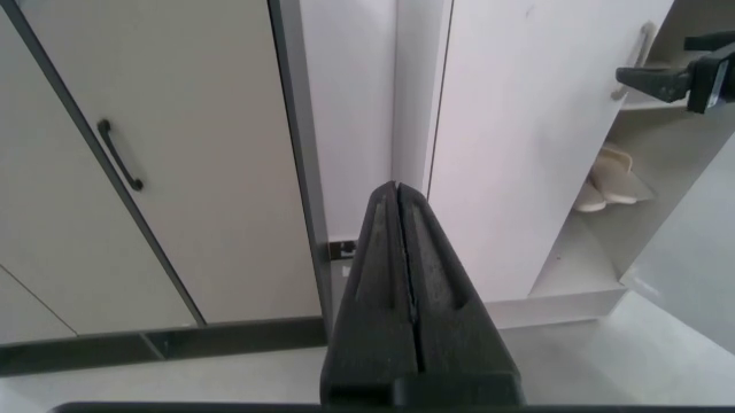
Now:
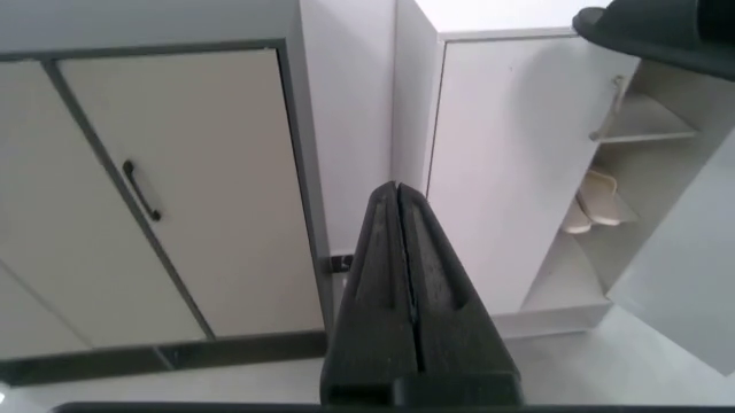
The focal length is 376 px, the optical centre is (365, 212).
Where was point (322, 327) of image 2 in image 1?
[319, 315]
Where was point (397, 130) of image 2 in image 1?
[400, 101]
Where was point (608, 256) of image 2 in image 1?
[621, 239]
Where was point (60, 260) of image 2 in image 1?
[35, 237]
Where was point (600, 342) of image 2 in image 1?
[612, 331]
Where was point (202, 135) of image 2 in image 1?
[185, 92]
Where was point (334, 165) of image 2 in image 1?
[333, 143]
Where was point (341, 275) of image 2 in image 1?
[340, 263]
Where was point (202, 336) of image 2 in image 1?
[192, 322]
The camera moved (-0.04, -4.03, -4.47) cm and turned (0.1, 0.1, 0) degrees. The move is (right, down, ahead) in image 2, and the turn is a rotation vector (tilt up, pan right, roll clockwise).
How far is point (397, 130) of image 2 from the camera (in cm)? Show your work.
Same point in image 1: (400, 101)
Lens distortion: small
Corrected for the turn = (400, 101) rotated by (-0.1, -0.1, 0) degrees = (399, 102)
Parallax in y = 102 - 130 = -28 px
Pixels from centre = 102 - 212 = -110 px
Depth = (focal length · move down - pixels from centre · move ahead) / parallax = (376 · (-4.03) - (-110) · (-4.47)) / (-28) = (-1515.28 - 491.7) / (-28) = -2006.98 / (-28) = 71.7 cm
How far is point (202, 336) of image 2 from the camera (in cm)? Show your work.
Same point in image 1: (192, 322)
Lens distortion: small
Corrected for the turn = (192, 322) rotated by (-0.1, -0.1, 0) degrees = (191, 323)
Parallax in y = 323 - 336 = -13 px
Pixels from centre = 323 - 212 = 111 px
Depth = (focal length · move down - pixels from centre · move ahead) / parallax = (376 · (-4.03) - 111 · (-4.47)) / (-13) = (-1515.28 - (-496.17)) / (-13) = -1019.11 / (-13) = 78.4 cm
